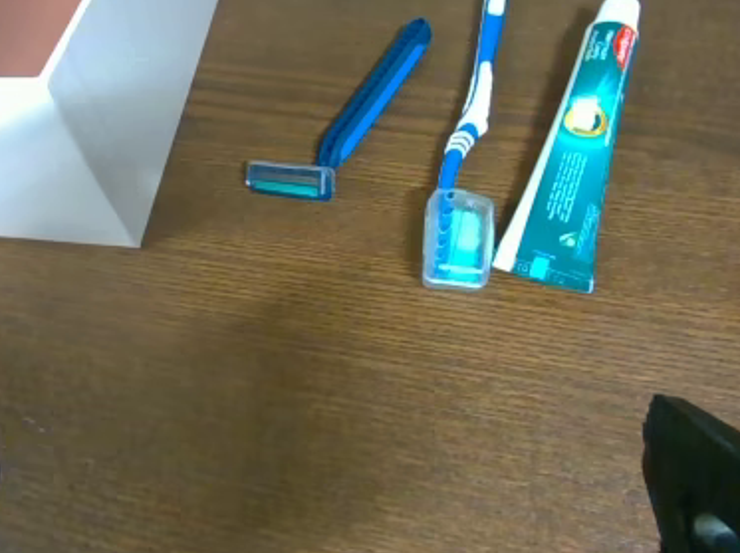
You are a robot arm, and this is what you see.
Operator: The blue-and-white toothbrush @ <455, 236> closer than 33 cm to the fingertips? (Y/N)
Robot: Y
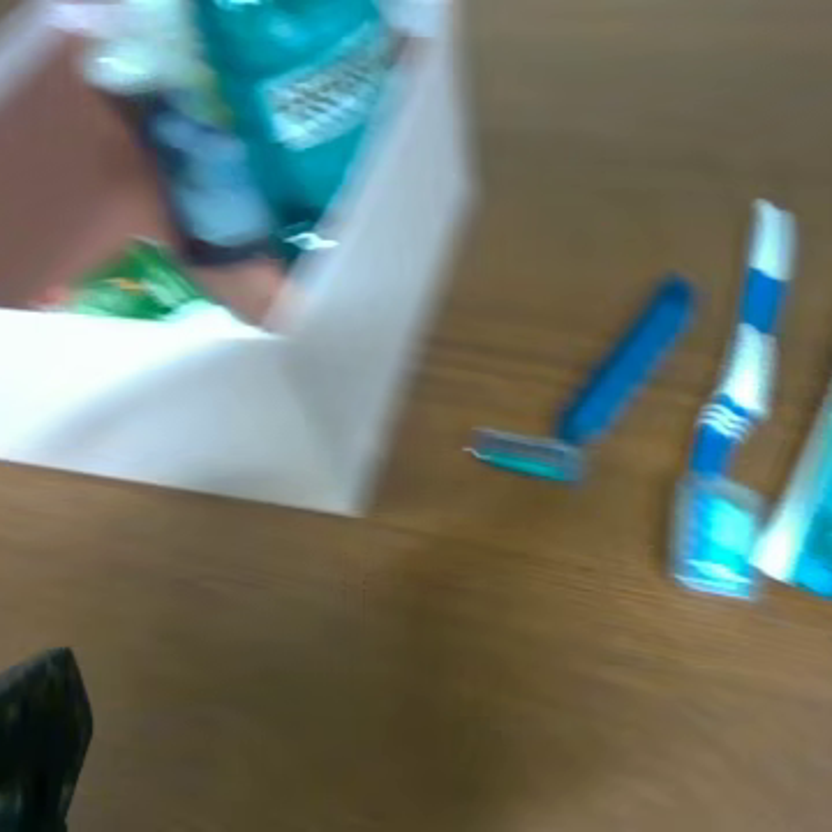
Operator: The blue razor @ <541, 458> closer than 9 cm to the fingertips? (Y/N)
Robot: N
